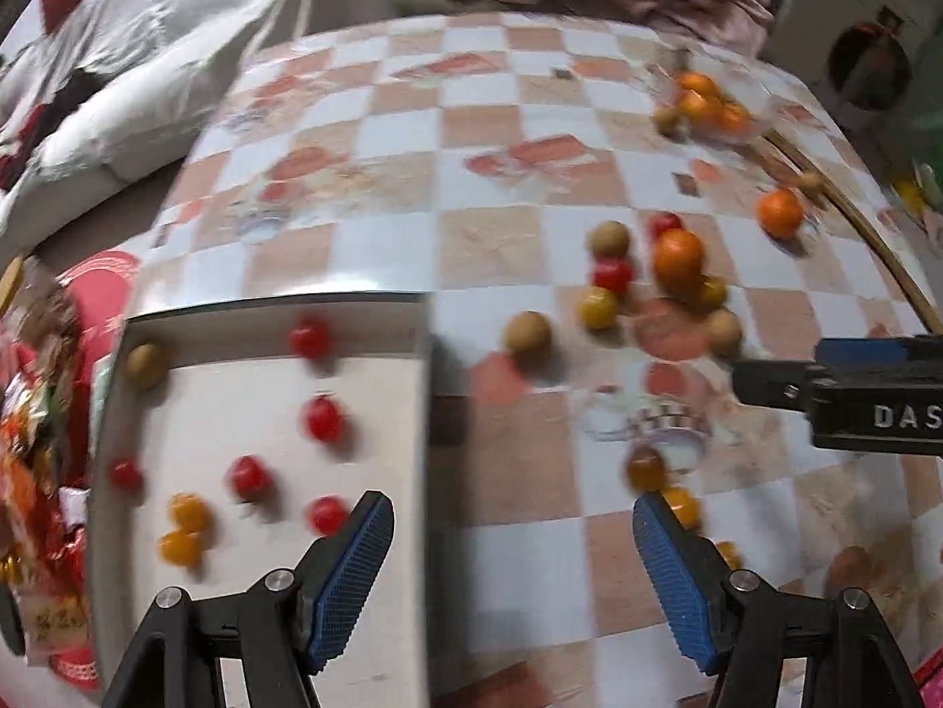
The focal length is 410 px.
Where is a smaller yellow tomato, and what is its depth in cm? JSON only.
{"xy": [597, 310], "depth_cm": 20.8}
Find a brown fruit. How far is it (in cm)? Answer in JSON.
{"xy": [608, 240], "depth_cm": 22.0}
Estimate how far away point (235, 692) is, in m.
0.135
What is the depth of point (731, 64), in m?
0.282
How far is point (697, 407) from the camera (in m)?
0.212
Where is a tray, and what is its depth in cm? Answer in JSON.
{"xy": [231, 397], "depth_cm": 19.4}
